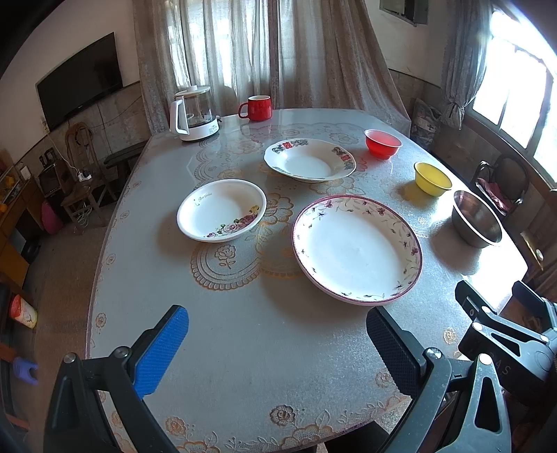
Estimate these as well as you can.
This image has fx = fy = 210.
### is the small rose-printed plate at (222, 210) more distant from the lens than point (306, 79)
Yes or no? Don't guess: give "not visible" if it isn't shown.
no

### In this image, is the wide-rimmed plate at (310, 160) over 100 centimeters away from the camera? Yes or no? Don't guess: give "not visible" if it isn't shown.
no

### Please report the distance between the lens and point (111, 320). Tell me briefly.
Around 23.7 centimeters.

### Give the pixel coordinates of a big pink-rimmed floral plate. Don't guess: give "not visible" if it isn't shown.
(357, 249)

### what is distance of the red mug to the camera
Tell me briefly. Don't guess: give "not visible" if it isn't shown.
Close to 63.9 centimeters.

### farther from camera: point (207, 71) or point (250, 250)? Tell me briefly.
Point (207, 71), I'd say.

